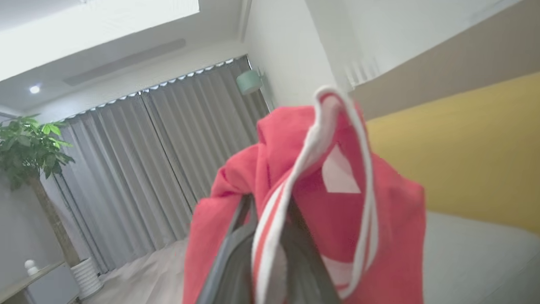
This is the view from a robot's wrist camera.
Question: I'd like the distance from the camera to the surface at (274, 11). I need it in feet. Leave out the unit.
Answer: 7.7

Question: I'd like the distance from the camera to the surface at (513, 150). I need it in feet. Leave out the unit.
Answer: 2.0

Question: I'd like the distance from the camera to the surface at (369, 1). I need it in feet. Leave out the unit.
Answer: 5.4

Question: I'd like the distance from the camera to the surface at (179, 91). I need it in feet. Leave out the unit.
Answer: 11.5

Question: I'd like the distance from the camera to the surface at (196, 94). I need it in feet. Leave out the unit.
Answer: 11.6

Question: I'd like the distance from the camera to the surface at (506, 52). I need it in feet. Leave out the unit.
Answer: 2.7

